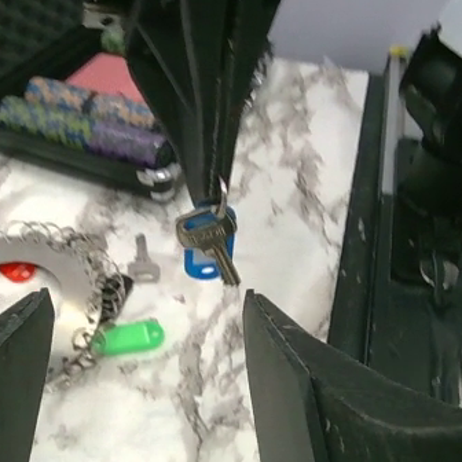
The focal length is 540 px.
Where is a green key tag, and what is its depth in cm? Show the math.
Pixel: (134, 337)
Endpoints: (92, 346), (164, 332)
Apparent span = √((164 − 92)² + (346 − 332)²) = 73 px
True span ≈ 5.0 cm
Distance from the camera = focal length × true span / apparent span = 540 × 5.0 / 73 = 37.0 cm
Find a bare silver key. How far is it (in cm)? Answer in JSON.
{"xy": [143, 268], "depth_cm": 42.2}
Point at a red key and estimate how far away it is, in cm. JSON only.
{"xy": [18, 274], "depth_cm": 41.6}
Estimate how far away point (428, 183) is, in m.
0.44
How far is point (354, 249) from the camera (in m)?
0.45
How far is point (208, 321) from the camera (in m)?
0.39
